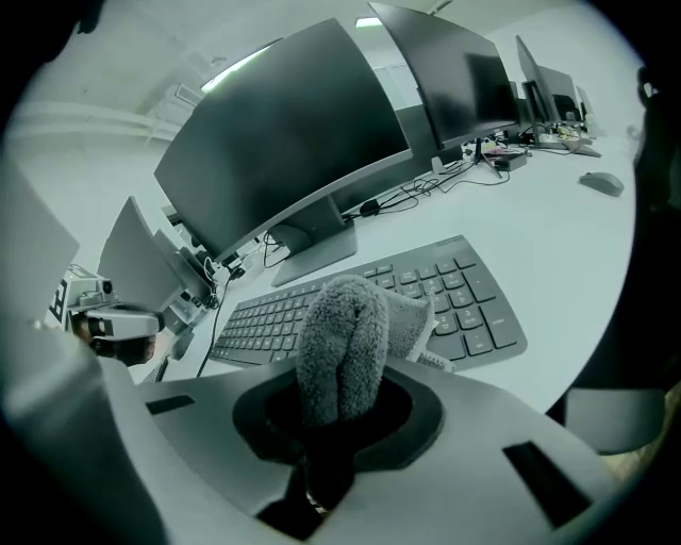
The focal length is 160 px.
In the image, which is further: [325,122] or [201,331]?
[201,331]

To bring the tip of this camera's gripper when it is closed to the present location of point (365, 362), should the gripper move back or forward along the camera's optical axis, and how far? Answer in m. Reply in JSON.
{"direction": "back", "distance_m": 0.047}

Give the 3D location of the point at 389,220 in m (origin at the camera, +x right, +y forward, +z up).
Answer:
(0.107, 0.341, 0.109)

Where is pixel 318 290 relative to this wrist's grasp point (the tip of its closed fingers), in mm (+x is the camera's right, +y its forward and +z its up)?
(-24, 105, 26)

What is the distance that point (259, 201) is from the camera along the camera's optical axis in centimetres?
30.3

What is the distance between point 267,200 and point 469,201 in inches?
16.02

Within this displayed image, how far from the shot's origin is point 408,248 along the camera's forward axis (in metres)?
0.233

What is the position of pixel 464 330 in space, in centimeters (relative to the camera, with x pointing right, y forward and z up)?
(8.8, 9.5, -4.4)

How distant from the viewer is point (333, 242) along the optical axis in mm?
372

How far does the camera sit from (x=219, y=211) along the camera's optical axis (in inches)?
12.20

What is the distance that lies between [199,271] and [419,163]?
97.6 centimetres

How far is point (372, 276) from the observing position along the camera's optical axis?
0.597 feet

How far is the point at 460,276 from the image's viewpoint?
126 mm

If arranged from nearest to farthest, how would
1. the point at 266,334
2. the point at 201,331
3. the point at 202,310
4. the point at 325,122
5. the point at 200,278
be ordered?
1. the point at 266,334
2. the point at 325,122
3. the point at 201,331
4. the point at 202,310
5. the point at 200,278

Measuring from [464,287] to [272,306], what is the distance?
0.804 ft

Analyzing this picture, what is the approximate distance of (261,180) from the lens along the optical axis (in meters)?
0.278

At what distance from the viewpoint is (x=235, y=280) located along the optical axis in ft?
1.584

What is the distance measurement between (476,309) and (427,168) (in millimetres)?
595

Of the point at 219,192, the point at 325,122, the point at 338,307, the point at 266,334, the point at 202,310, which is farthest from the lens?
the point at 202,310

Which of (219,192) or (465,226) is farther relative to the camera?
(219,192)

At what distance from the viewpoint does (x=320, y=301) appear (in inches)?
2.54

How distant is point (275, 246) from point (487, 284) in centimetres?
70.7

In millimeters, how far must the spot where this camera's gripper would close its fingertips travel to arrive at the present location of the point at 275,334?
116

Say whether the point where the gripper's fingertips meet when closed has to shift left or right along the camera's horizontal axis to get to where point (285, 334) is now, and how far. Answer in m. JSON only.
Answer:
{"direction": "left", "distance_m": 0.061}

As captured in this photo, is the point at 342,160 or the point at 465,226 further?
the point at 342,160

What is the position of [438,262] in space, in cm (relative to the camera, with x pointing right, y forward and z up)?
(9.9, 14.9, 0.8)

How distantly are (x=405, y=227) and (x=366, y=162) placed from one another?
5.57 inches
